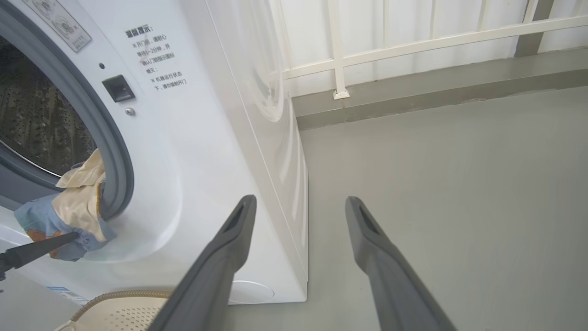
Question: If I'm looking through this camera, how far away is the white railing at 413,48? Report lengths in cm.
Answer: Looks like 86.0 cm.

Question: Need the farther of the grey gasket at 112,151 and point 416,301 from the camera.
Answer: The grey gasket at 112,151 is further away.

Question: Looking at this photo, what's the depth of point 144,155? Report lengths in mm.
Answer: Roughly 248 mm from the viewpoint.

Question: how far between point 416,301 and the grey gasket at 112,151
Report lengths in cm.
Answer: Looks like 30.2 cm.

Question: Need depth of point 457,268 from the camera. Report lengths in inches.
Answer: Around 16.9 in.

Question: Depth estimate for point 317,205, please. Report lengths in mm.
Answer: Close to 652 mm.

